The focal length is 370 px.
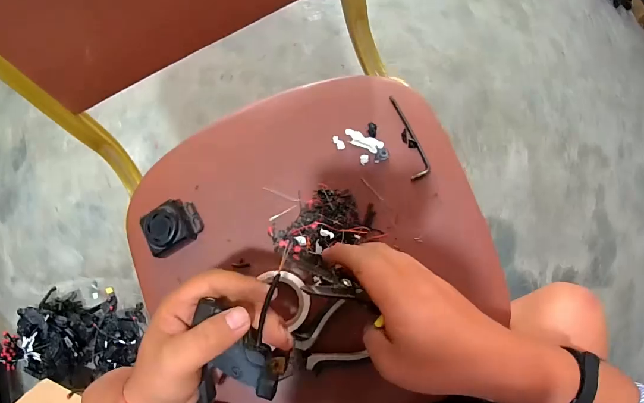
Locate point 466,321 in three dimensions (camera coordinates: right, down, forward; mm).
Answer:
(100, 78, 223)

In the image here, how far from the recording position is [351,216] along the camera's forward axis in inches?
14.62

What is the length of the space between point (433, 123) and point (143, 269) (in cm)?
37.1

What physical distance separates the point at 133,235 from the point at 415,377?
0.345 m

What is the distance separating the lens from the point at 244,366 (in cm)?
23.2

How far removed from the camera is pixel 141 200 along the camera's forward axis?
1.293 feet

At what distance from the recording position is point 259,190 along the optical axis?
38.6 cm

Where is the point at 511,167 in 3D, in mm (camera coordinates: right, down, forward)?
(489, -91, 843)

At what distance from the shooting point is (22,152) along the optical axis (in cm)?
89.1

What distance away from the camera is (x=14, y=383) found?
0.812 m

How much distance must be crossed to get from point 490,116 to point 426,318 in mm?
807

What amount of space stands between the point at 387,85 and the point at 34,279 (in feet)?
3.521

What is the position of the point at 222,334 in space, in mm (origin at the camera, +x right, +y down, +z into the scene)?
(-60, 83, 212)

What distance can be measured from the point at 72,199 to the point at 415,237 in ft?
3.009

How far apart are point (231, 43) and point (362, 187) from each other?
744 mm

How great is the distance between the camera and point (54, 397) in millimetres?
563

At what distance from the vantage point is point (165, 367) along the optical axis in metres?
0.205

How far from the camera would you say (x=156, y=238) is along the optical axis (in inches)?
13.79
